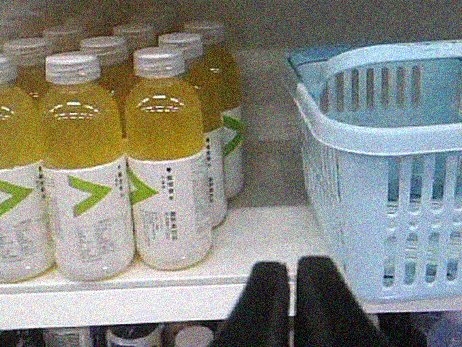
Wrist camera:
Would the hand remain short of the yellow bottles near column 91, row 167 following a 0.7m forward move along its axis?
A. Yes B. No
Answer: B. No
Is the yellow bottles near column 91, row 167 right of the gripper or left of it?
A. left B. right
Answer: A. left
